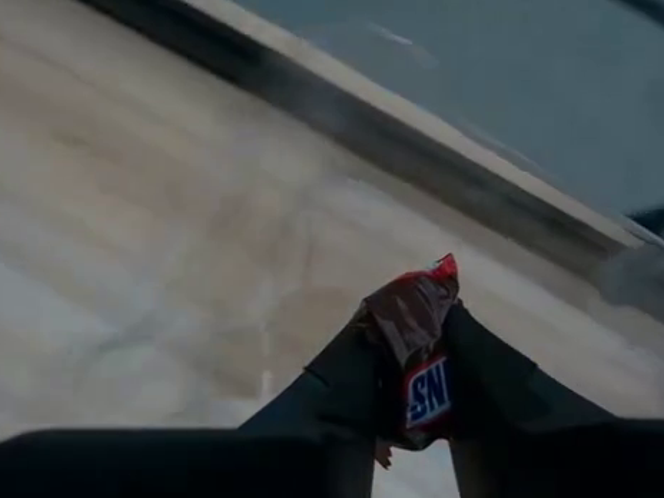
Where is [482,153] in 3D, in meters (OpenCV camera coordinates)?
(0.074, -0.047, 0.227)

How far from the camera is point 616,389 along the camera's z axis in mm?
226

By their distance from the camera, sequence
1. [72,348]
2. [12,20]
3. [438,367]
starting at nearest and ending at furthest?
[438,367], [72,348], [12,20]

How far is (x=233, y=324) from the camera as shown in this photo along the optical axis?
225mm

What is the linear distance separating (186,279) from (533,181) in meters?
0.18

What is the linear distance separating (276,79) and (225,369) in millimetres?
144

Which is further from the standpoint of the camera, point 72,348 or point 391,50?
point 391,50

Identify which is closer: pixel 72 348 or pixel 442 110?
pixel 72 348

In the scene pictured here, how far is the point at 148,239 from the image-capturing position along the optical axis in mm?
230

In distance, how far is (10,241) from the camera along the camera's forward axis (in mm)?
228

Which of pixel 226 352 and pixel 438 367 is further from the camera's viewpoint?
pixel 226 352

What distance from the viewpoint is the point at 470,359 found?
0.253 ft

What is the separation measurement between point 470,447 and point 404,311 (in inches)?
1.03

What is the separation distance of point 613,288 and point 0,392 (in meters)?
0.30

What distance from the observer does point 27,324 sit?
22.3cm

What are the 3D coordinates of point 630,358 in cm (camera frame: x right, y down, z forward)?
(15.1, 5.6, 22.9)

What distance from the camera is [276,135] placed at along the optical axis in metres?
0.24

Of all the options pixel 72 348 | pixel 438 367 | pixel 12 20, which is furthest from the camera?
pixel 12 20

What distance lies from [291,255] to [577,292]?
14.7cm

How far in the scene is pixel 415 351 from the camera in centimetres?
8.3

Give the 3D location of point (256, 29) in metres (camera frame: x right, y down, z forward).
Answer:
(-0.037, -0.109, 0.232)

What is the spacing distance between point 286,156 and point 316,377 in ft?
0.59

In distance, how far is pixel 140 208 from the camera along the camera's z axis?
0.23 m
